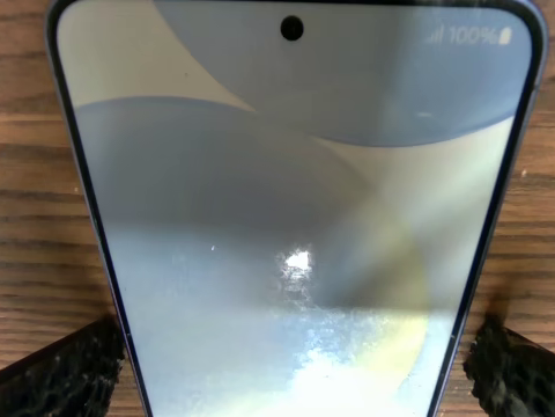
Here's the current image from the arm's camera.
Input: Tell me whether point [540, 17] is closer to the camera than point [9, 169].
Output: yep
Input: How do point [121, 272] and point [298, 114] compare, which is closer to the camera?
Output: Point [298, 114] is in front.
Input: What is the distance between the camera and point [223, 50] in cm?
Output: 6.3cm.
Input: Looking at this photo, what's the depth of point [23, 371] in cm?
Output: It's about 7.0cm away.
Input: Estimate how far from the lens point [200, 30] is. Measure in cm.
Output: It's 6.3cm away.
